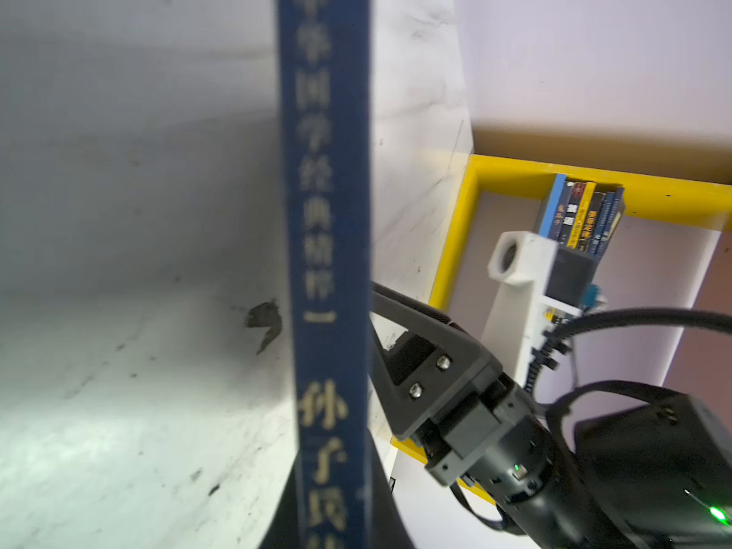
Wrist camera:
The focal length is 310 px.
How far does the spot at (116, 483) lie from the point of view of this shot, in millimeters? 105 millimeters
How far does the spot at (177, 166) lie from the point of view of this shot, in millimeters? 95 millimeters
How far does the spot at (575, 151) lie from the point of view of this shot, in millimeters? 566 millimeters
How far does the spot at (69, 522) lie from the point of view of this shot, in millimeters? 93 millimeters
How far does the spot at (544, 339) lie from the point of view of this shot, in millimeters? 207 millimeters
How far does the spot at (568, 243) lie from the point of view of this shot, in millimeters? 499 millimeters
